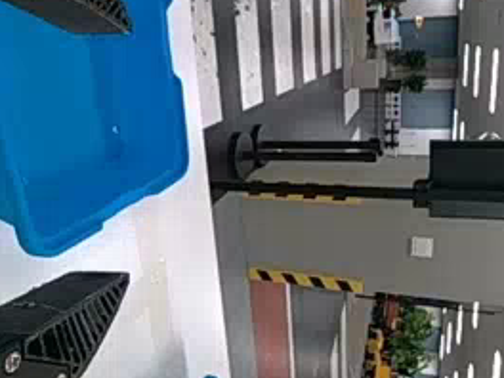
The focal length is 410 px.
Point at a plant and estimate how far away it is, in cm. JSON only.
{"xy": [411, 356], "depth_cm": 1032.4}
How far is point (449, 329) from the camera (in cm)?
962.4
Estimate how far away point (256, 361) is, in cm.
323.0
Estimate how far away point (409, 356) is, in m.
10.34
